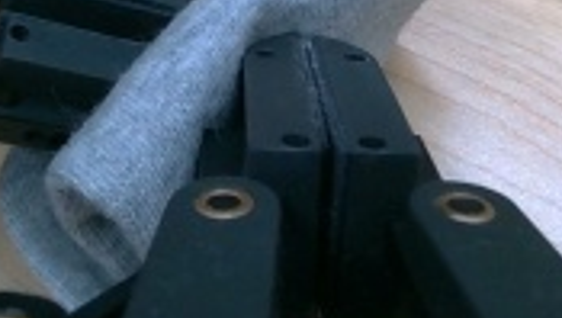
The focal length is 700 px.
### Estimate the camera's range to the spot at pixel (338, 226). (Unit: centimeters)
7.6 centimeters

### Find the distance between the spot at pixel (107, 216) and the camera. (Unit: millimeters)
90 millimeters

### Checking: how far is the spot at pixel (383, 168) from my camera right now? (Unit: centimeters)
7.3 centimeters

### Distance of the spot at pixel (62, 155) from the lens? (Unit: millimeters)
91 millimeters

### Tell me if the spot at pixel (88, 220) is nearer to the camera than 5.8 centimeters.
no

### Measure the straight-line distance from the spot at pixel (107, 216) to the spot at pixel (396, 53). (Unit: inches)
3.2 inches

